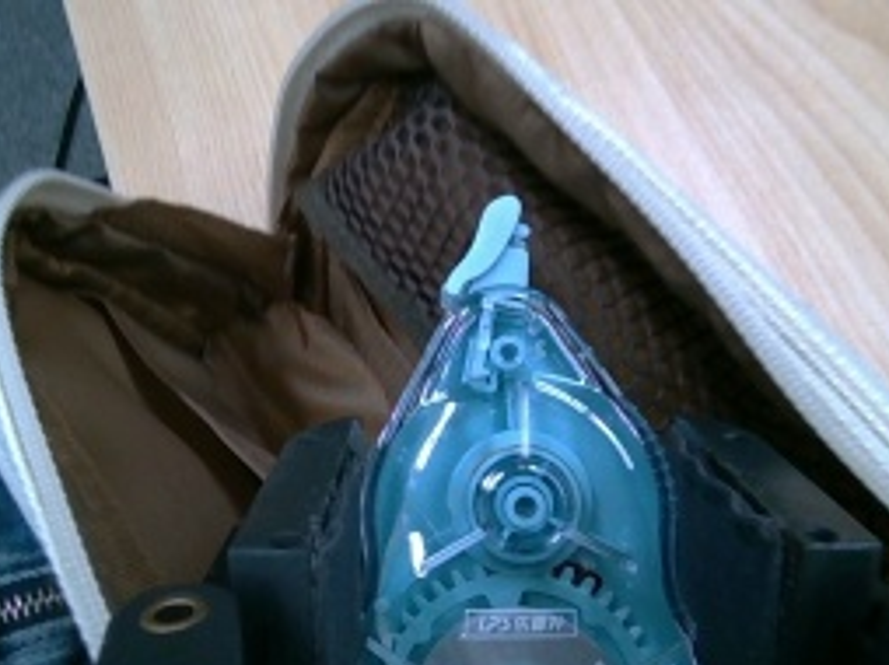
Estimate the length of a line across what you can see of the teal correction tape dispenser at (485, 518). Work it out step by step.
Real size ~ 3.4 cm
Opposite edges: (365, 518), (670, 518)
Apparent size = 670 - 365 = 305 px
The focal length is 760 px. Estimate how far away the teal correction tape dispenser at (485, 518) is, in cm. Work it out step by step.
Depth = focal length * real size / apparent size = 760 * 3.4 / 305 = 8.5 cm
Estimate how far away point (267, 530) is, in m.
0.072
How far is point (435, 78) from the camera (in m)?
0.126
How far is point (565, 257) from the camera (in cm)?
12.1
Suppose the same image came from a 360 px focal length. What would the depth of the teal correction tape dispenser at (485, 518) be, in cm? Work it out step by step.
Depth = focal length * real size / apparent size = 360 * 3.4 / 305 = 4.0 cm
